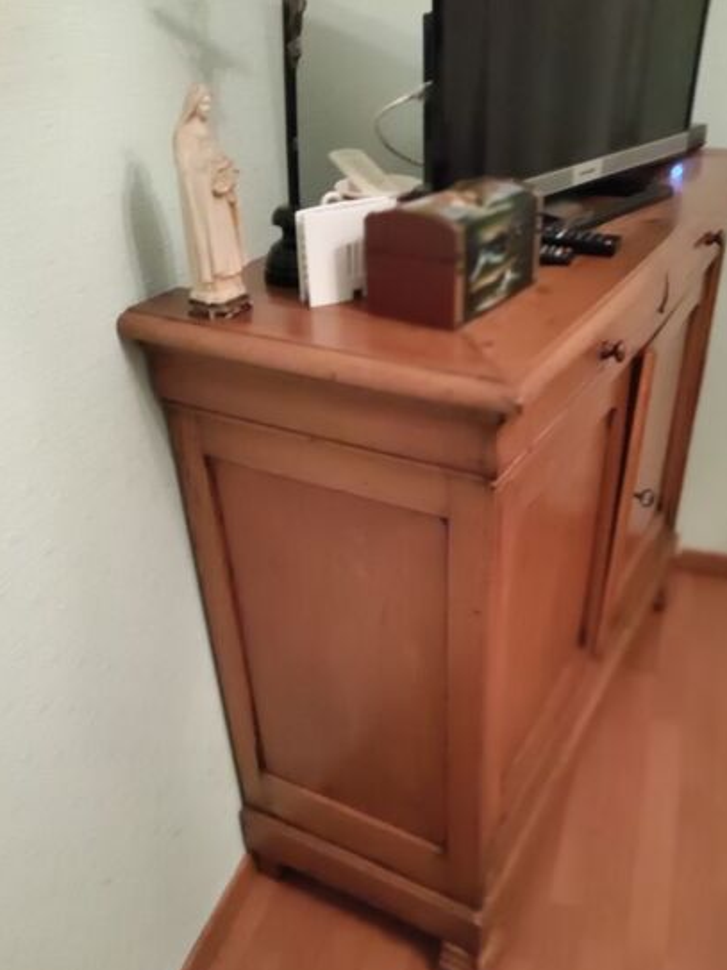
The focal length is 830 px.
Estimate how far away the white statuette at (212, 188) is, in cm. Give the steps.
Edge pixels: (198, 85), (222, 317)
Real span ≈ 24.5 cm
Span in pixels = sqrt((222 - 198)^2 + (317 - 85)^2) = 233 px
Distance = focal length * real span / span in pixels = 830 * 24.5 / 233 = 87.3 cm
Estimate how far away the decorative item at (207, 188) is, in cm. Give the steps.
Edge pixels: (198, 85), (223, 317)
Real span ≈ 24.5 cm
Span in pixels = sqrt((223 - 198)^2 + (317 - 85)^2) = 233 px
Distance = focal length * real span / span in pixels = 830 * 24.5 / 233 = 87.3 cm
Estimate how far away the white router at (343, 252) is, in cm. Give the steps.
Edge pixels: (343, 200), (343, 303)
Real span ≈ 11.7 cm
Span in pixels = 303 - 200 = 103 px
Distance = focal length * real span / span in pixels = 830 * 11.7 / 103 = 94.3 cm
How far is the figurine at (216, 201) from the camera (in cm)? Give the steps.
Edge pixels: (198, 85), (223, 317)
Real span ≈ 24.5 cm
Span in pixels = sqrt((223 - 198)^2 + (317 - 85)^2) = 233 px
Distance = focal length * real span / span in pixels = 830 * 24.5 / 233 = 87.3 cm
